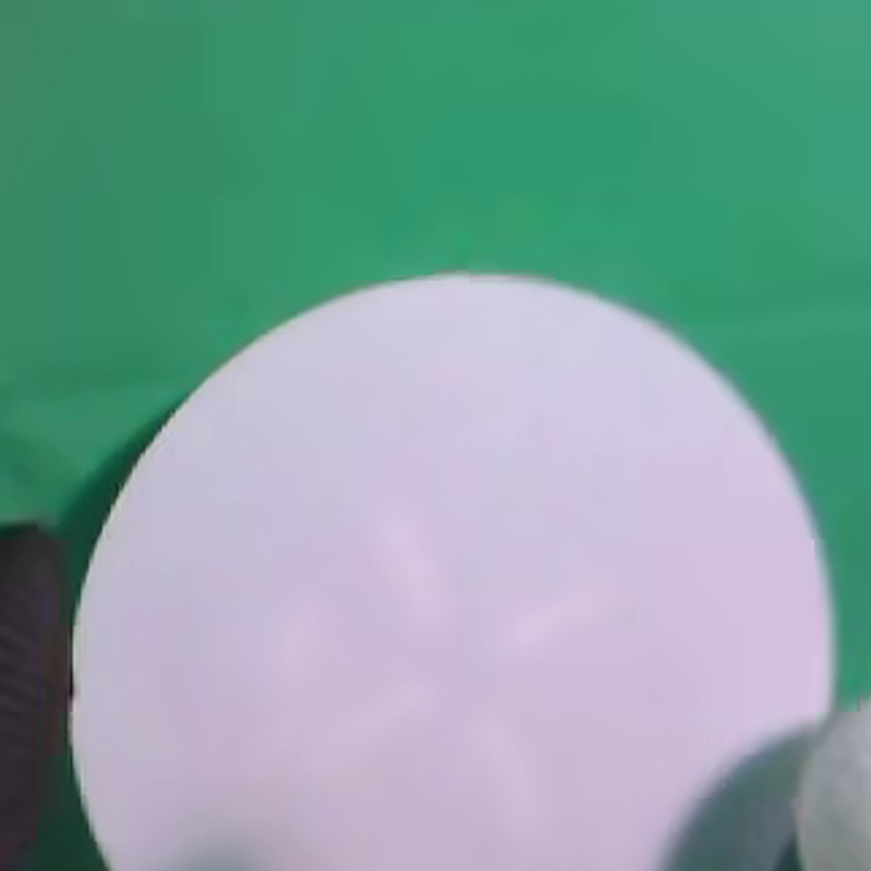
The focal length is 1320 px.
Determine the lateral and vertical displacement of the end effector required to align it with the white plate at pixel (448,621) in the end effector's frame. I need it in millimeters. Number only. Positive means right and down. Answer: -6, 50
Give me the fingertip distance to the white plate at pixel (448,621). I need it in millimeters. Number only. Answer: 86
